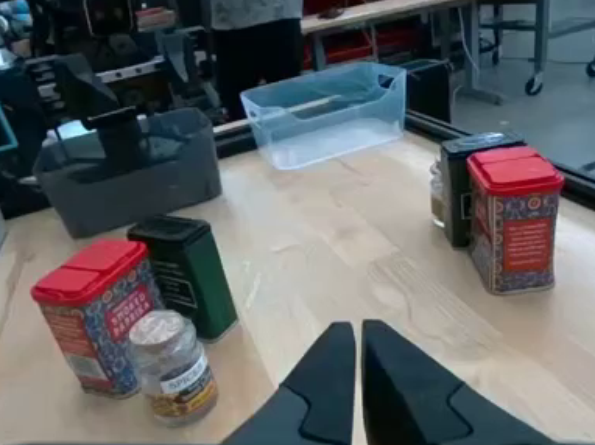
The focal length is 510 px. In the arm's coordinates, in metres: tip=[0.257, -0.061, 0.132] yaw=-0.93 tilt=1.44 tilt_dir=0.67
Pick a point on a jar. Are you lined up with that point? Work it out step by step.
Jar: at (170, 358)
Going straight down, the gripper lands: below the picture
Gap right in the picture ≈ -0.106 m
Gap up in the picture ≈ 0.126 m
Picture right, in the arm's axes = (cos(yaw), sin(yaw)) = (cos(-0.93), sin(-0.93)) = (0.598, -0.802)
Picture up, in the arm's axes = (-sin(yaw), cos(yaw)) = (0.802, 0.598)
Move = gap right × picture right + gap up × picture up = -0.106 × (0.598, -0.802) + 0.126 × (0.802, 0.598) = (0.038, 0.160) m
Goal = tip + move = (0.257, -0.061) + (0.038, 0.160) = (0.295, 0.099) m
Length of the move = √(0.038² + 0.160²) = 0.164 m
Lined up (within 0.02 m)? 0.164 ≥ 0.02, so no
